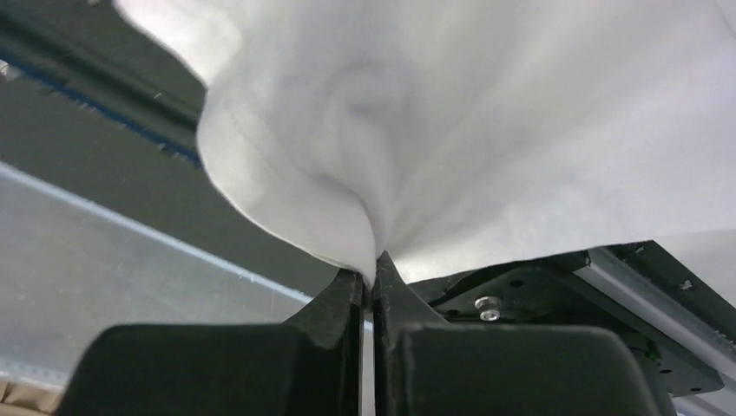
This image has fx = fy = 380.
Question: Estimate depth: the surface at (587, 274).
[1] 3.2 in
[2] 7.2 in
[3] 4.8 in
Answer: 2

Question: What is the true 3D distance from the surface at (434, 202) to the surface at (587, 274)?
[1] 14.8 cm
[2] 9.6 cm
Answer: 2

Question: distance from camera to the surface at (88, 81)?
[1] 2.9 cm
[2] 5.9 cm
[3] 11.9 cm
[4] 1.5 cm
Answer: 3

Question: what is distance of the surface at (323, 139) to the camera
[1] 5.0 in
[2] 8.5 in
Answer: 1

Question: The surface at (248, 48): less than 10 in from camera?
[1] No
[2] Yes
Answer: 2

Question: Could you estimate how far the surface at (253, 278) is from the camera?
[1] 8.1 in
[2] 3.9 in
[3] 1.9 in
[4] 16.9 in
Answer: 1

